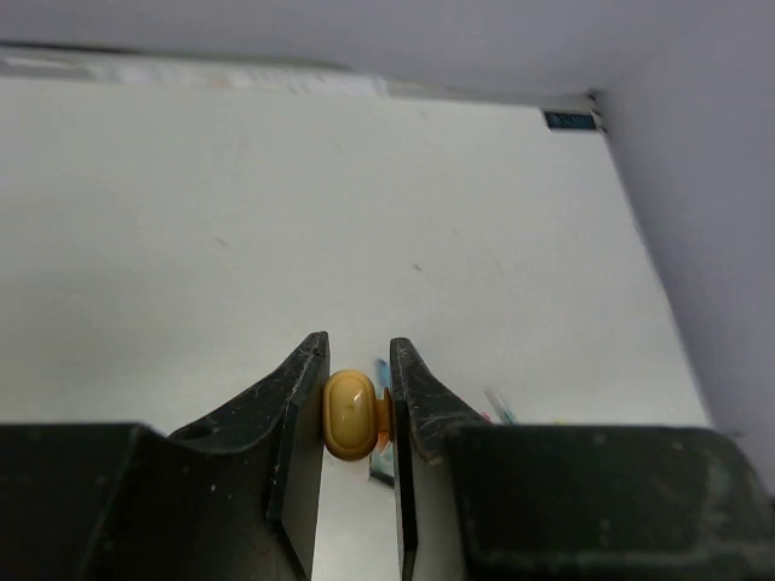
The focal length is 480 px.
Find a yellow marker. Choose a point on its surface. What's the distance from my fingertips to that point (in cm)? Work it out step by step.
Where the fingertips would meet: at (361, 348), depth: about 14.9 cm
Yellow marker: at (356, 416), depth: about 12.9 cm
Ahead = object depth - fingertip depth = 12.9 - 14.9 = -2.0 cm
Right of the fingertips: about -0.1 cm
Down from the fingertips: about 1.6 cm
Distance = sqrt(ahead^2 + right^2 + down^2) = sqrt((-2.0)^2 + (-0.1)^2 + 1.6^2) = 2.6 cm
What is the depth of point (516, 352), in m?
0.546
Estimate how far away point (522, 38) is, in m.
0.570
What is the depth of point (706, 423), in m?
0.641
